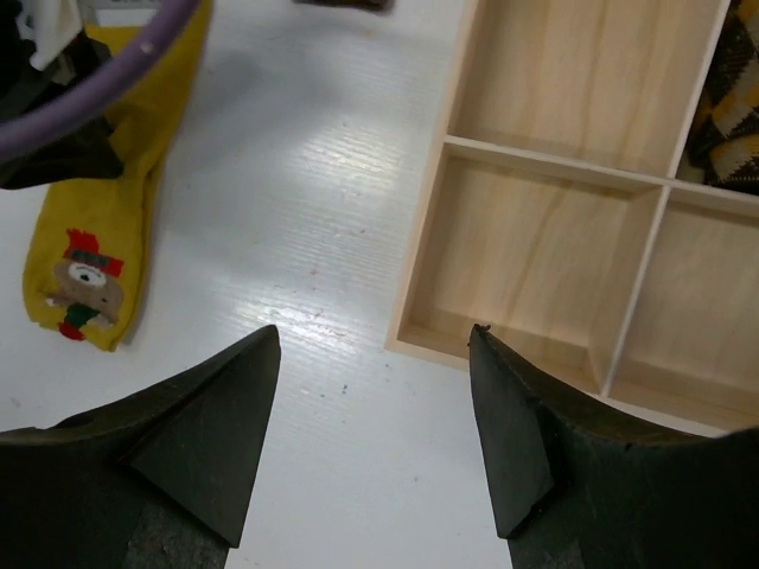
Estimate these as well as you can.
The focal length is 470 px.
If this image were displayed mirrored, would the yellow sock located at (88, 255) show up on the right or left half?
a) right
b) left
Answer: a
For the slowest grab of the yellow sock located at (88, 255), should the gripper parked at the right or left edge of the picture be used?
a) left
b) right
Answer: b
